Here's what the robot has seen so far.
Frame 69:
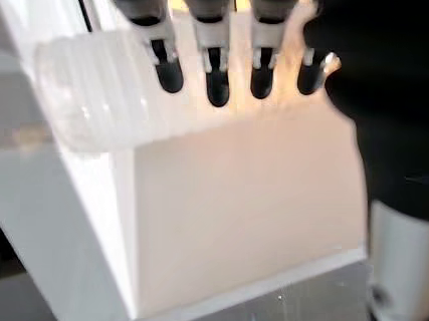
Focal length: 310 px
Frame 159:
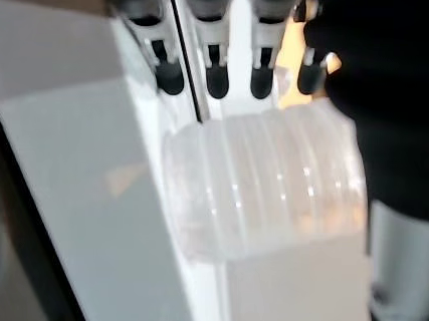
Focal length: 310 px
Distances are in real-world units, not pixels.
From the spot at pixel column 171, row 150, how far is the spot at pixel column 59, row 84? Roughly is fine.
4 cm
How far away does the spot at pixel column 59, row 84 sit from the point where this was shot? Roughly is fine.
10 cm
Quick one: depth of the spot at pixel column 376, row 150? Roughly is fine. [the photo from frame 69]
6 cm
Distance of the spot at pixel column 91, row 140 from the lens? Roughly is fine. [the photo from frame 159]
10 cm
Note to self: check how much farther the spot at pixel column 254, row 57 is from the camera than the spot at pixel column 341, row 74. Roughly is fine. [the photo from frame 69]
8 cm
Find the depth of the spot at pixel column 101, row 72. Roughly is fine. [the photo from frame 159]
10 cm
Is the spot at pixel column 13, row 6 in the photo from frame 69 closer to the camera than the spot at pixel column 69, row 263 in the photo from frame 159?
no
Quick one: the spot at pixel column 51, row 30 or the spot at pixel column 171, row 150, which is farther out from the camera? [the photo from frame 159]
the spot at pixel column 171, row 150
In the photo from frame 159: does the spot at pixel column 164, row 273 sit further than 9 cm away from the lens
yes
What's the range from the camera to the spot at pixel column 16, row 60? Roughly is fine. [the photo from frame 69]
14 cm
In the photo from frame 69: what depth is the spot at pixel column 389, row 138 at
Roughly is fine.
6 cm
